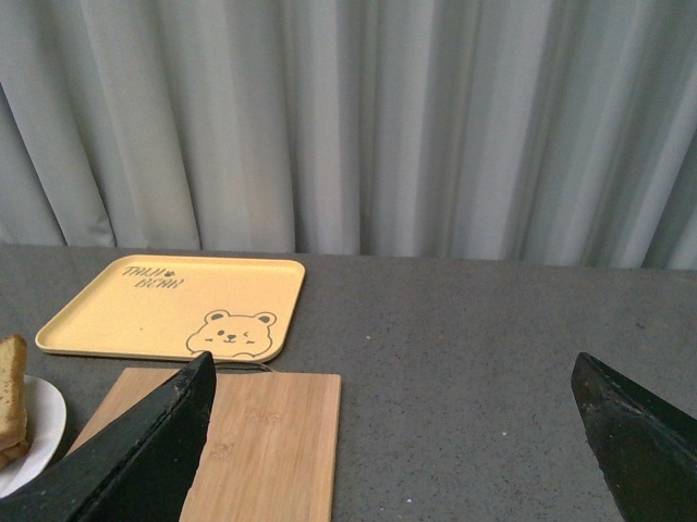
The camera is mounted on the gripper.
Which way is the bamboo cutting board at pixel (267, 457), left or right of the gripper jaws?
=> left
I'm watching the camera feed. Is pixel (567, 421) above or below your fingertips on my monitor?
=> below
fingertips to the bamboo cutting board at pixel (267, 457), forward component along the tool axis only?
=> 0.167 m
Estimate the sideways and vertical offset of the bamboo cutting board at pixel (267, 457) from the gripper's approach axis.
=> left by 0.080 m and down by 0.264 m
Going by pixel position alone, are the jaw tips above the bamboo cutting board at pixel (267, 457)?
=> yes
